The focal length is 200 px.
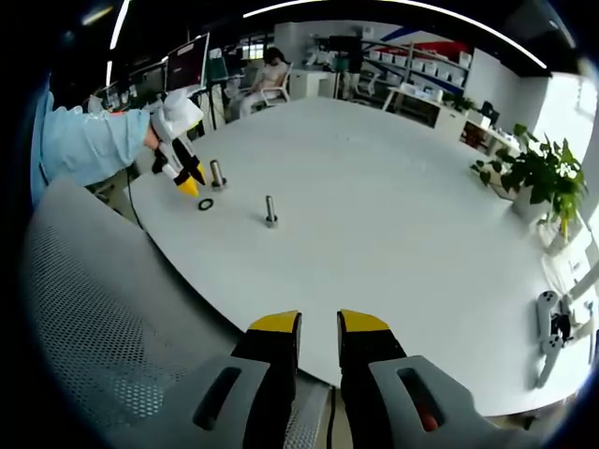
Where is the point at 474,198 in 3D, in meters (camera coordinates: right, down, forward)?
(0.473, -0.076, 0.435)

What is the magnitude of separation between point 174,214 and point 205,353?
0.287 meters

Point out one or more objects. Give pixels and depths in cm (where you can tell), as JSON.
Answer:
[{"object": "stud", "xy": [217, 174], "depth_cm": 37.2}, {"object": "person", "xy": [271, 70], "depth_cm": 190.5}, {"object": "grey mesh chair", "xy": [94, 318]}, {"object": "slim bolt", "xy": [270, 211], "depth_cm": 30.9}]

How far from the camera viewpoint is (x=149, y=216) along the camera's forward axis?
337 millimetres

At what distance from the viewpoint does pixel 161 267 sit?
26.0cm

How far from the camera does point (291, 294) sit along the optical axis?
0.827ft

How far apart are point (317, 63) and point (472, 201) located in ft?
16.120

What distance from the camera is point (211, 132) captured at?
0.647m

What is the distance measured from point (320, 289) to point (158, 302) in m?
0.252

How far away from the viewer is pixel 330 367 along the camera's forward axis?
0.615ft

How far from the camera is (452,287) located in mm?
257

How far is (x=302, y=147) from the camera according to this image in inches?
21.27

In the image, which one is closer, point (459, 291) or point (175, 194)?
point (459, 291)

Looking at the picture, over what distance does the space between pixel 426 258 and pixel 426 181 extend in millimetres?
268

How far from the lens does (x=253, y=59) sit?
9.792 ft

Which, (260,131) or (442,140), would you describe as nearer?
(260,131)

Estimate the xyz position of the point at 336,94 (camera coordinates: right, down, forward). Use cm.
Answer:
(49.8, -267.9, 341.4)

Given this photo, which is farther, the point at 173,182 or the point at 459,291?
the point at 173,182
